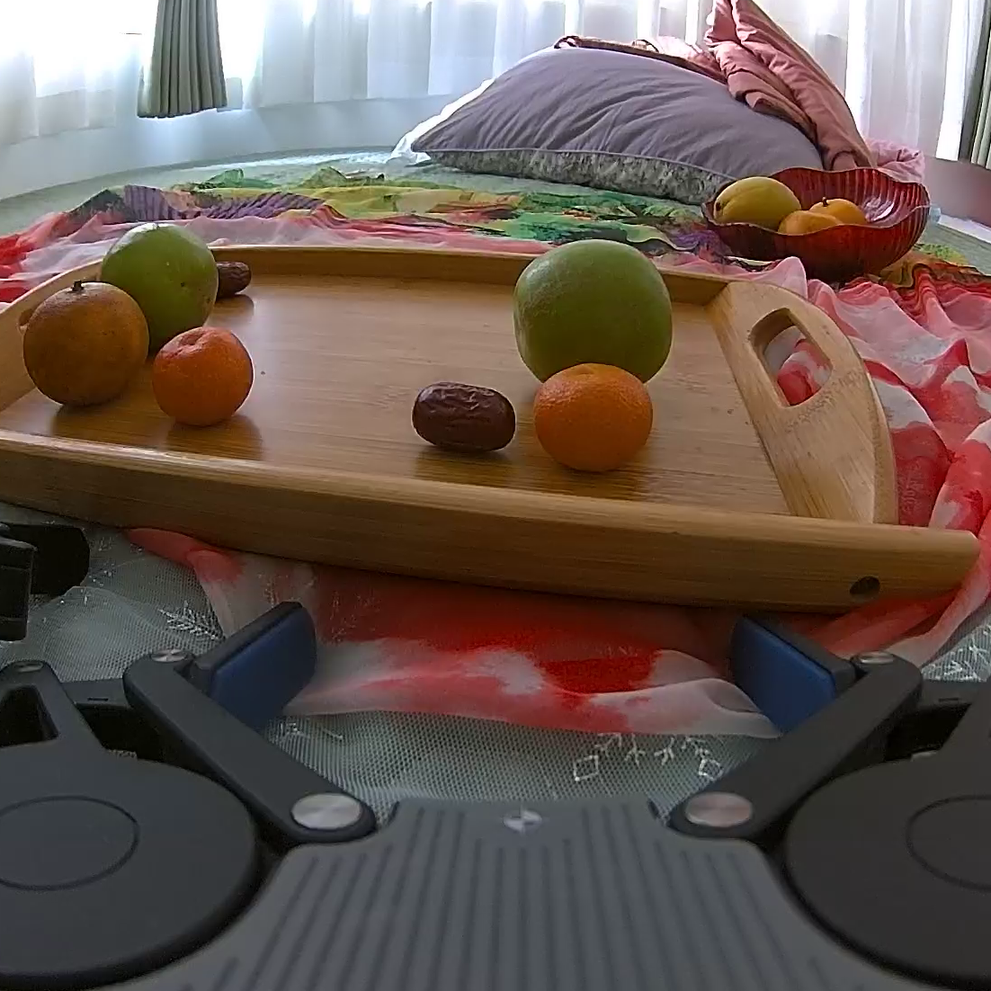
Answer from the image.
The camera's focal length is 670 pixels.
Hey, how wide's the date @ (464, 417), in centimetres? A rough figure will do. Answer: 2
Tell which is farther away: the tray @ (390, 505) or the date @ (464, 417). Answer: date
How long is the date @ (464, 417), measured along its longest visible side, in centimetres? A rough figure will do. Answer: 3
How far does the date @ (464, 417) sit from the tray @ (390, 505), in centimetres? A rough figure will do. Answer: 5
